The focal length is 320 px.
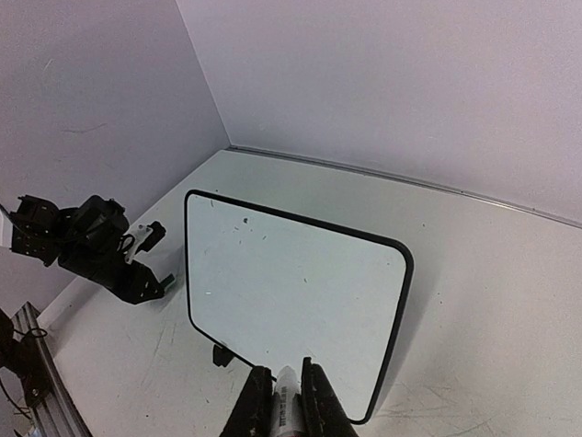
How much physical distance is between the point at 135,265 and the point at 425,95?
567 mm

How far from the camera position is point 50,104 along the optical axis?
0.53 m

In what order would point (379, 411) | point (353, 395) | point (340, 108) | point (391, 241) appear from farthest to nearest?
point (340, 108) → point (379, 411) → point (353, 395) → point (391, 241)

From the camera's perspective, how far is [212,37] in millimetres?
708

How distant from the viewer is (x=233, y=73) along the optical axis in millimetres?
756

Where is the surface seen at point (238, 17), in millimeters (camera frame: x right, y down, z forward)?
(-118, -461, 622)

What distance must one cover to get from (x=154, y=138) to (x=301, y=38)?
0.46 meters

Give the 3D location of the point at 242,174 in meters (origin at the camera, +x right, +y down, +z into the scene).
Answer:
(-0.123, -0.111, 0.788)

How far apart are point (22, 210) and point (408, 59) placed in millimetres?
645

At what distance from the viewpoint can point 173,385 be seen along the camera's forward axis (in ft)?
1.30

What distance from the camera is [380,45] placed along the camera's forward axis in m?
0.49

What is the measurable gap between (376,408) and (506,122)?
1.549 feet

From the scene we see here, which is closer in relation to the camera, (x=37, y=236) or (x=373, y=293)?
(x=373, y=293)

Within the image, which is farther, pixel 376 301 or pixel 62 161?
pixel 62 161

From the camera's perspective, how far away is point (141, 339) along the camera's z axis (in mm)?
473

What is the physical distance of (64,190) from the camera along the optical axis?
0.61 m

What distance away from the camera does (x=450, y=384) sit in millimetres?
312

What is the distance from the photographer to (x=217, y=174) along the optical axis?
32.61 inches

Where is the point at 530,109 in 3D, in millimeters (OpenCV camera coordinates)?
(381, -174, 383)

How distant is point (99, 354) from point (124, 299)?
0.476 ft

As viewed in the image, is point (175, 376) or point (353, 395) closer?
point (353, 395)

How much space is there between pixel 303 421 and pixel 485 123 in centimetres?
55.0

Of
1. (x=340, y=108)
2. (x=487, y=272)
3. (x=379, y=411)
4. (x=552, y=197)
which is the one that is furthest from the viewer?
(x=340, y=108)
